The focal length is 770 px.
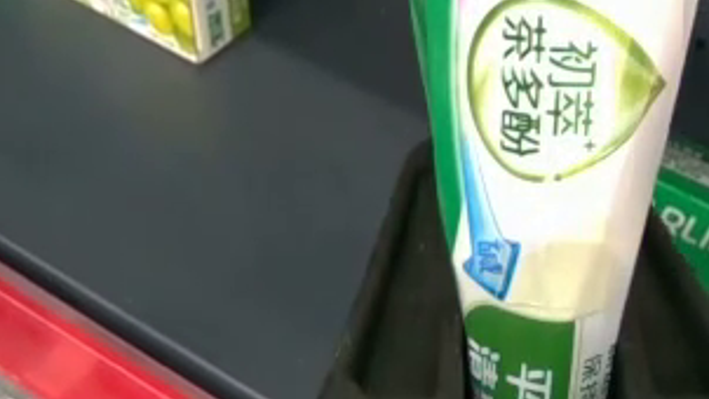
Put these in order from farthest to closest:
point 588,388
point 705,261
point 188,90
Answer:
point 188,90 > point 705,261 > point 588,388

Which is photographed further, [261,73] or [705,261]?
[261,73]

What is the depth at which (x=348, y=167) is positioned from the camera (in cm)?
34.6

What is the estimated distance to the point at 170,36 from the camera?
0.381 m

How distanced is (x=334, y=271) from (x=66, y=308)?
9.6 centimetres

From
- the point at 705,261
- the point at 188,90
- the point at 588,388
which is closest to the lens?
the point at 588,388

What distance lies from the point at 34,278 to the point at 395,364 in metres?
0.257

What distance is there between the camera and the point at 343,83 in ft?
1.253

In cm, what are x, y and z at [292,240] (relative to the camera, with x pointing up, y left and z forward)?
(-1.7, 2.4, 32.0)

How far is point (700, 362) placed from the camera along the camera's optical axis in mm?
84

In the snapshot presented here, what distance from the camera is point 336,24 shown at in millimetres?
409

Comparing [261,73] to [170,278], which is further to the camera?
[261,73]

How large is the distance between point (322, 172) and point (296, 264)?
50 millimetres

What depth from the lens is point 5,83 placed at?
37.2cm

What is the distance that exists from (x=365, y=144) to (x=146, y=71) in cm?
11.1

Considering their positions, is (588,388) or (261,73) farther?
(261,73)

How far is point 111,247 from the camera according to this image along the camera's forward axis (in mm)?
315

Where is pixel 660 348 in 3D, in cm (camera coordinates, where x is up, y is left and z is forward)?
(-1.8, -3.6, 8.7)

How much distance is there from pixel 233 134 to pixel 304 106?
36mm

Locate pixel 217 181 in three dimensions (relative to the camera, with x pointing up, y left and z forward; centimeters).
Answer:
(0.7, 5.7, 33.8)

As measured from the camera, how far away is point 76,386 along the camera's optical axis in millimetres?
298

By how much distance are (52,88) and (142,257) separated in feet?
0.355

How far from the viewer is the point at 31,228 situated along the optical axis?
0.320m
